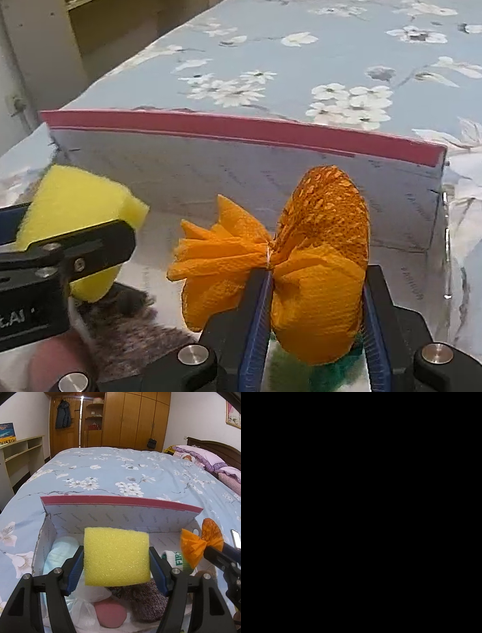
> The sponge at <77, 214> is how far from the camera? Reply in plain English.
Maybe 0.184 metres.
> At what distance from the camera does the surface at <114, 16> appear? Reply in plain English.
The camera is 1.828 metres from the surface at <114, 16>.
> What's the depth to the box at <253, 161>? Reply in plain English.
Roughly 0.219 metres.
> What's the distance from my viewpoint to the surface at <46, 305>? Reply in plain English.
About 0.110 metres from the camera.
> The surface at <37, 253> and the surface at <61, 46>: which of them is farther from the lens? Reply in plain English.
The surface at <61, 46> is farther.
